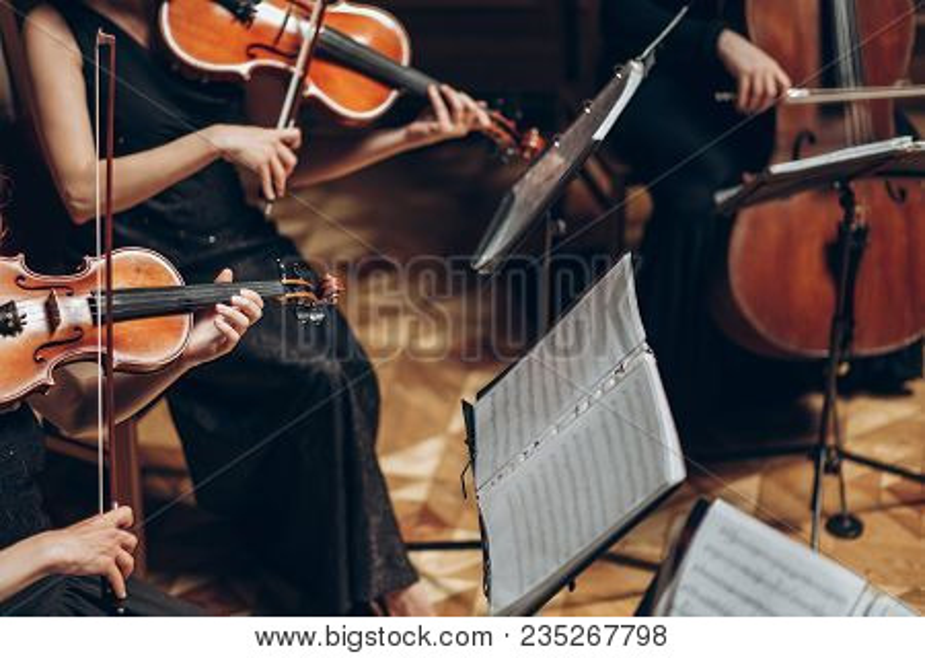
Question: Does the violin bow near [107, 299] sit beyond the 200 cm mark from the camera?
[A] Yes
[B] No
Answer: A

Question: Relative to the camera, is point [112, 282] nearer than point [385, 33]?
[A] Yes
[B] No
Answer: A

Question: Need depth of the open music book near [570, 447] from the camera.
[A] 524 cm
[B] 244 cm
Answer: B

